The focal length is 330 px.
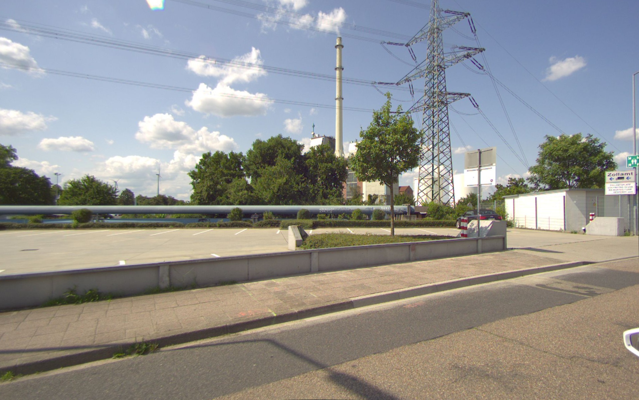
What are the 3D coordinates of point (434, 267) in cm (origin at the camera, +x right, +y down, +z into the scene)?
(260, 144, 756)

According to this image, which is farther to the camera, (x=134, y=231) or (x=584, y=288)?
(x=134, y=231)

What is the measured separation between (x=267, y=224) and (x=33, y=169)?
71.1 metres

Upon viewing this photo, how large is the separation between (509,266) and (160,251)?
34.9 feet

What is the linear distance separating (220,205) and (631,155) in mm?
34194

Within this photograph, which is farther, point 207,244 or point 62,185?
point 62,185

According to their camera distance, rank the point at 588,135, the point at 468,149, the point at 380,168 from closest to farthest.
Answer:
the point at 380,168 < the point at 468,149 < the point at 588,135

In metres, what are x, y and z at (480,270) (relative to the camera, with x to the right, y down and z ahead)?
(3.55, 1.47, 7.34)

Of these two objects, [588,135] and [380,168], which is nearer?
[380,168]

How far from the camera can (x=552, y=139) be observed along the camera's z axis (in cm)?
4042

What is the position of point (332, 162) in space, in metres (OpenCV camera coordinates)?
(2.15, -7.94, 67.20)

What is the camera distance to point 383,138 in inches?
410

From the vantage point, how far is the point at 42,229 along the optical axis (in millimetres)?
22166

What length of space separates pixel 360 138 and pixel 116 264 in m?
8.30

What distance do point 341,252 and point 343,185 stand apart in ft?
210

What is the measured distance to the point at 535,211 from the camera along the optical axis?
2394 centimetres

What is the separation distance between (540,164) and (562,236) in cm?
3492

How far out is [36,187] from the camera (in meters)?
69.4

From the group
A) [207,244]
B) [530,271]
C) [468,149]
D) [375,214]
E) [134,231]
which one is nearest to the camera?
[530,271]

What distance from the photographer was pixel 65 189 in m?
54.3

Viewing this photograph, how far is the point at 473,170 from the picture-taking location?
445 inches

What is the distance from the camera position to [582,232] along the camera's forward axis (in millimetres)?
17798

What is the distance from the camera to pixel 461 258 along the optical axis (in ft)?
28.9
